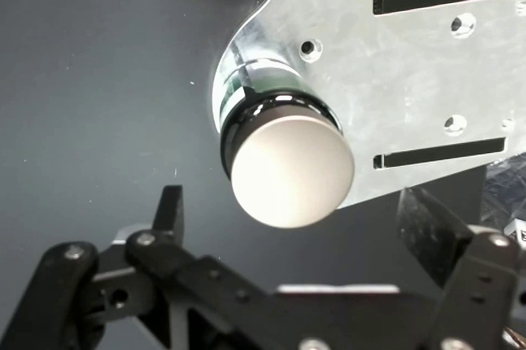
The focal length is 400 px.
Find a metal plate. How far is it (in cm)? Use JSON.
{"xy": [399, 76], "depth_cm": 27.6}
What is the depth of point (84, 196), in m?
0.335
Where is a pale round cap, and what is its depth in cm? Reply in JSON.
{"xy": [293, 170], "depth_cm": 17.4}
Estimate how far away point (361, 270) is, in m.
0.370
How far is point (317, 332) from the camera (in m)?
0.072
